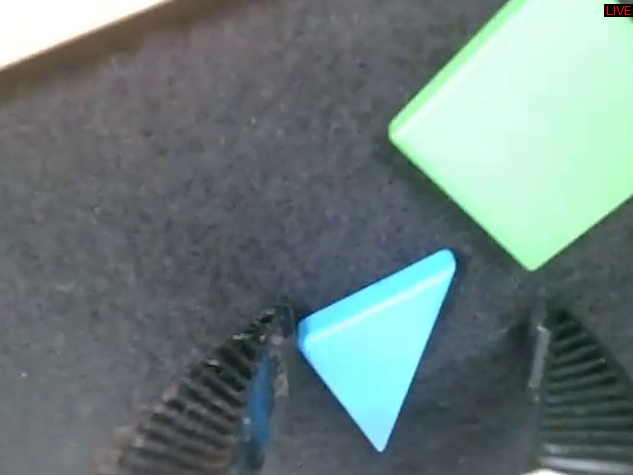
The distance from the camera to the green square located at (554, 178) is 9.1 centimetres.
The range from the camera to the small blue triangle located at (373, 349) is 11.1 centimetres.
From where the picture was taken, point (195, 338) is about 12.0 centimetres away.
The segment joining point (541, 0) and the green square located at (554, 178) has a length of 2.7 centimetres.
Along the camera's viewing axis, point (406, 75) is 9.3 centimetres out.
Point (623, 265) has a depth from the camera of 10.6 centimetres.
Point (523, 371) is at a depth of 11.7 centimetres.
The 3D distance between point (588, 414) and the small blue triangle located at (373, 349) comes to 3.9 centimetres.
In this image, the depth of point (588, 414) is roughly 8.9 centimetres.
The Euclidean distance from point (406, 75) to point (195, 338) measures 6.8 centimetres.
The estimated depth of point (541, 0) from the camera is 8.0 centimetres.
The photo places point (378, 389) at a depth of 11.5 centimetres.
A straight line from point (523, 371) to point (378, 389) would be 3.1 centimetres long.
